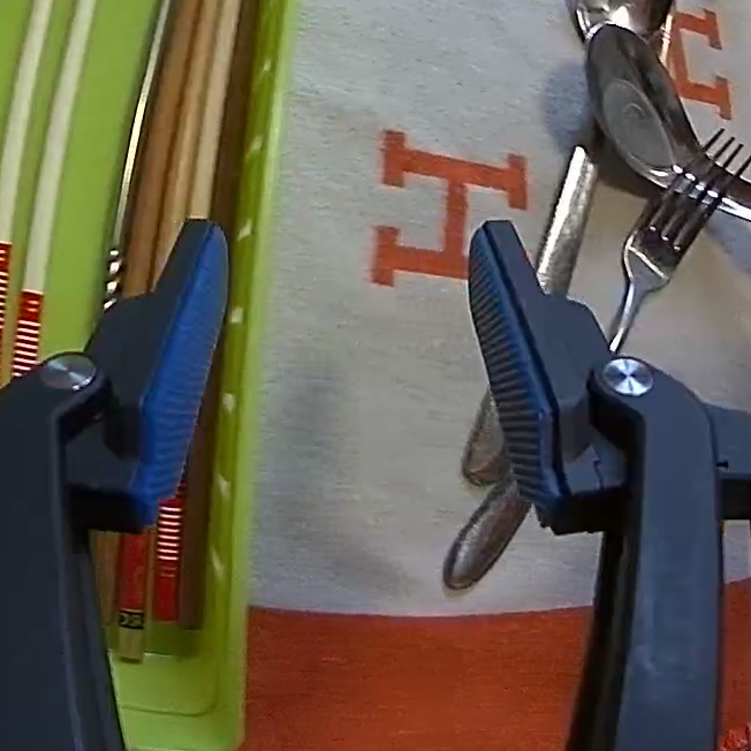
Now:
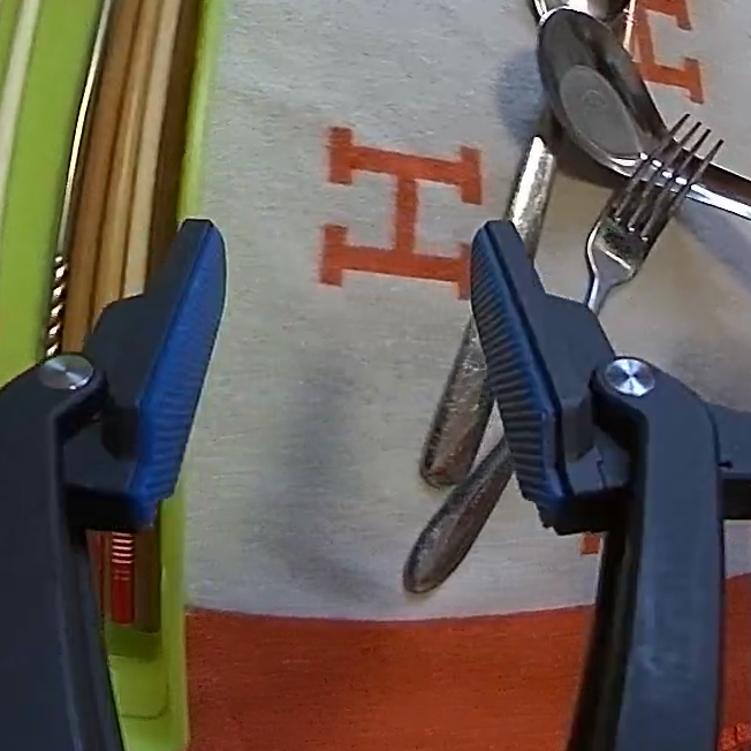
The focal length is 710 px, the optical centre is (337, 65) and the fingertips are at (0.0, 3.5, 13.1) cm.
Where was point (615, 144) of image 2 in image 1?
[652, 156]
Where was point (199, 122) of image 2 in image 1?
[259, 120]
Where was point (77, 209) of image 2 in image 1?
[135, 202]
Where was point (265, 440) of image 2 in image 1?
[313, 437]
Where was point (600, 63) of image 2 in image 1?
[642, 79]
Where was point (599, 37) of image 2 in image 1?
[642, 53]
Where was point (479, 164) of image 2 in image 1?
[525, 171]
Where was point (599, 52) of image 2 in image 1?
[642, 67]
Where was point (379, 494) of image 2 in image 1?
[422, 491]
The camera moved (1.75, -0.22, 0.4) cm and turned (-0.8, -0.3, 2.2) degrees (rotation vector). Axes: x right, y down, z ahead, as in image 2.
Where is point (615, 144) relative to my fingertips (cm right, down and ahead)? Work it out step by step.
Match in image 1: (652, 156)
Lens distortion: too large to triangulate
Estimated depth ≈ 20.7 cm
Right of the camera ≈ 8.6 cm
Down from the camera ≈ 2.5 cm
From the fingertips = (right, down, depth) - fingertips = (8.6, 2.5, 20.7) - (0.0, 3.5, 13.1) = (8.6, -1.0, 7.6) cm
Between the fingers? no
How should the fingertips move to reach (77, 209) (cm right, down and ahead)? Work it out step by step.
Match in image 1: (135, 202)
Lens distortion: too large to triangulate
Estimated depth ≈ 17.9 cm
Right of the camera ≈ -7.0 cm
Down from the camera ≈ 3.9 cm
From the fingertips = (right, down, depth) - fingertips = (-7.0, 3.9, 17.9) - (0.0, 3.5, 13.1) = (-7.0, 0.4, 4.8) cm
Between the fingers? no
